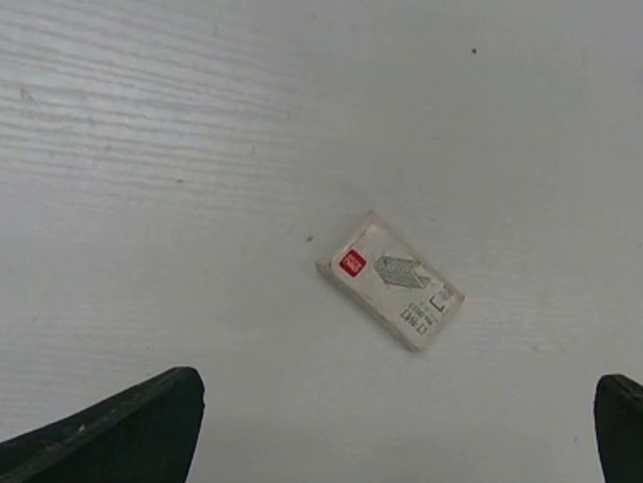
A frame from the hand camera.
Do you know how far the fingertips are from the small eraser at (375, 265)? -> About 11 centimeters straight-line.
